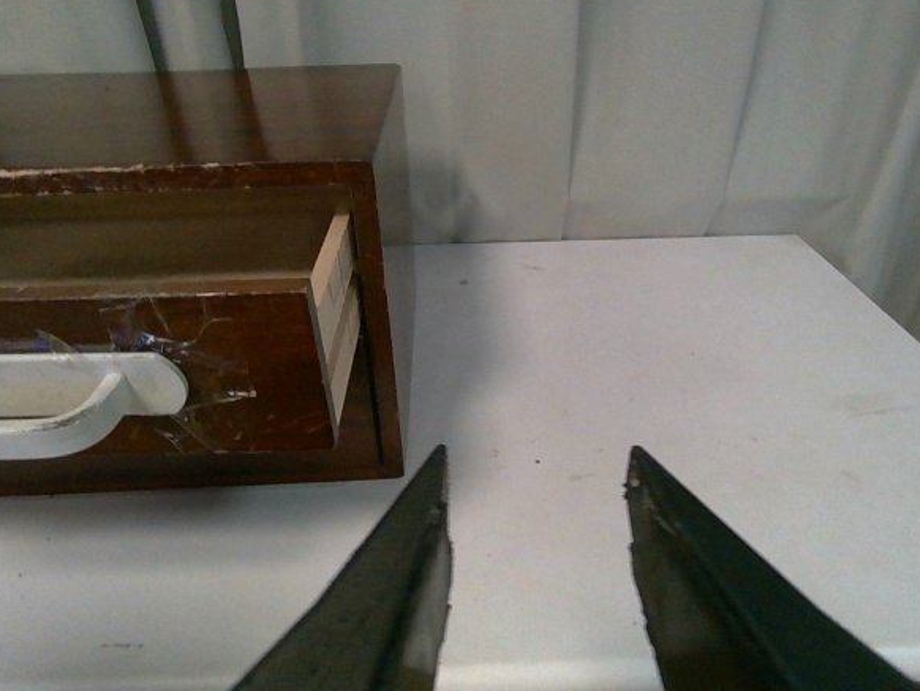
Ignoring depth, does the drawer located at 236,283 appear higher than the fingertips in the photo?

Yes.

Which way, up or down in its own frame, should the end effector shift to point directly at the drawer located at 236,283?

Down.

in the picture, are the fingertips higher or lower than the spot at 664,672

Higher.

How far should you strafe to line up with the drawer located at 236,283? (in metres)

0.095 meters left.

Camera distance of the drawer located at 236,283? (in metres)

0.230 meters.

